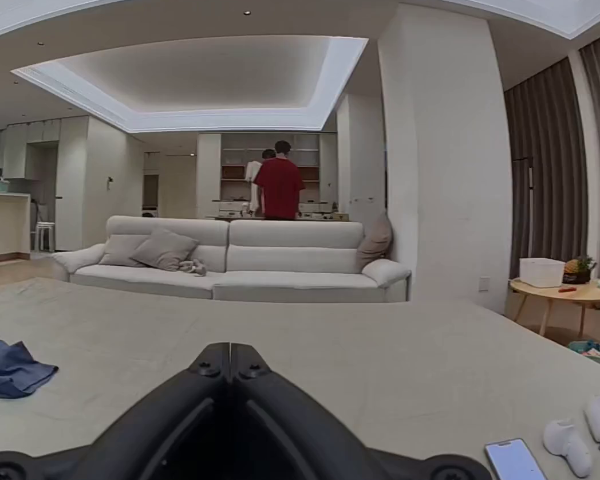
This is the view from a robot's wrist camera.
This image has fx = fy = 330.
> Tell me how far into the scene point column 411, row 359 sits, measured from the camera.
A) 2.6 feet
B) 5.2 feet
C) 1.3 feet
A
> How long would a straight line from point column 429, row 194 to point column 55, row 118 be?
A) 18.3 feet
B) 10.3 feet
A
> Which object, point column 55, row 118 or point column 135, row 247, has more distance to the camera?
A) point column 55, row 118
B) point column 135, row 247
A
> I'd like the distance from the camera to point column 105, row 10.
A) 1.6 feet
B) 3.7 feet
C) 5.6 feet
D) 2.4 feet
C
> In three-dimensional space, how far apart are point column 507, row 141 and point column 105, row 10?
A) 10.5 feet
B) 4.8 feet
C) 2.2 feet
D) 22.8 feet
A
